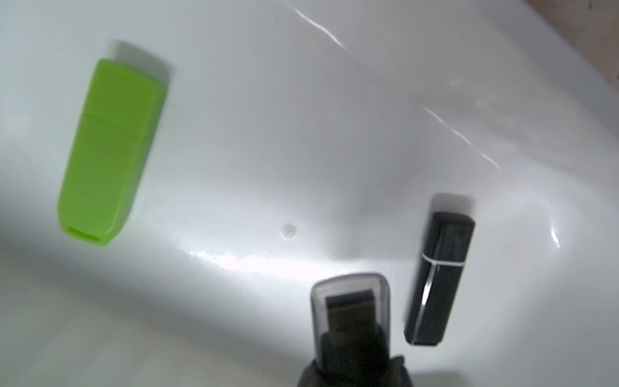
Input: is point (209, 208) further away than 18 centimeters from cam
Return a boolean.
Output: false
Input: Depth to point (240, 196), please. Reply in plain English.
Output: The depth is 12.7 centimeters.
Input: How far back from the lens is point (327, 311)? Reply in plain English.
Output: Point (327, 311) sits about 8.1 centimeters away.
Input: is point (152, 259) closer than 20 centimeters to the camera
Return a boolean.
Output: true
